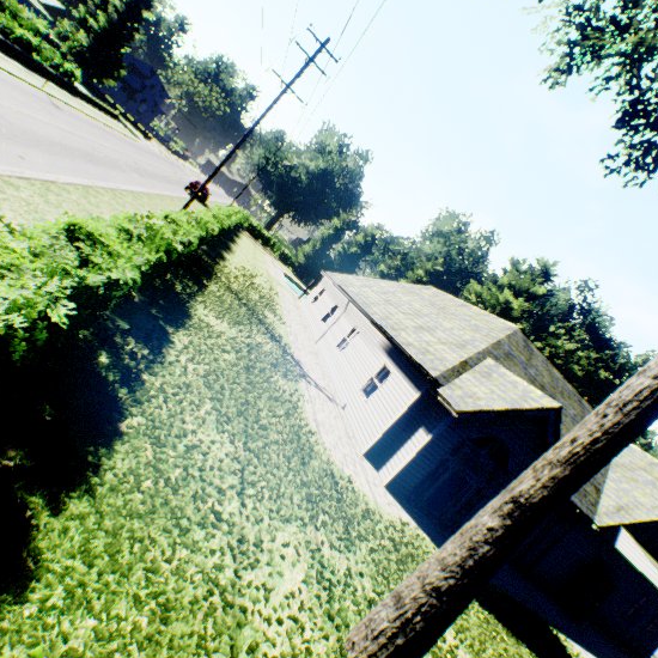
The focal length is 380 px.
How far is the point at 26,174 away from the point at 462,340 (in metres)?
15.7

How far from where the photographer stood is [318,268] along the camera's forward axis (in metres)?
54.2

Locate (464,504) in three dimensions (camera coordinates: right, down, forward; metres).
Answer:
(4.58, 5.86, 13.00)

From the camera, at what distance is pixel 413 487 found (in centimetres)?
1200

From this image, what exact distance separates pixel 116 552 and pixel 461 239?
216 feet

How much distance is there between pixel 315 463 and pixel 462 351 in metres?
7.74

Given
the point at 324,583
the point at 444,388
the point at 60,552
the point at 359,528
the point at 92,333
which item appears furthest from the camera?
the point at 444,388

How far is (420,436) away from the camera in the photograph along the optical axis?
39.3 ft

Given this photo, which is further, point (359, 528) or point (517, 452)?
point (517, 452)

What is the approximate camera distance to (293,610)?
534cm

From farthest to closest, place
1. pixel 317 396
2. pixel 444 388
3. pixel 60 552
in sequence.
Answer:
pixel 317 396, pixel 444 388, pixel 60 552

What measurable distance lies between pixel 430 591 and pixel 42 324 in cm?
547

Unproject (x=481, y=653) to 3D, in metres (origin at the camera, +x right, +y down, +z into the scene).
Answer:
(3.12, 6.61, 8.01)

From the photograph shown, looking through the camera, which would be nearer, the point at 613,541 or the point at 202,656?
the point at 202,656

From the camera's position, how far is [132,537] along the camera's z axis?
4.39m

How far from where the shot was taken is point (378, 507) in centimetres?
1024

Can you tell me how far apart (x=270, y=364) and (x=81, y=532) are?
9.16 meters

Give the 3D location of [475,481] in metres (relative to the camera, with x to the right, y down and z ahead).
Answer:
(4.88, 5.04, 12.82)

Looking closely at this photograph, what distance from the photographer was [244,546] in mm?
5619

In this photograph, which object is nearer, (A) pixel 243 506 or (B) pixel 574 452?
(B) pixel 574 452

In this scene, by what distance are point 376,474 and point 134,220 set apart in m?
9.74

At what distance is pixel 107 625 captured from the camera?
3.60 metres

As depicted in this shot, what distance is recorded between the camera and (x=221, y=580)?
4875 mm
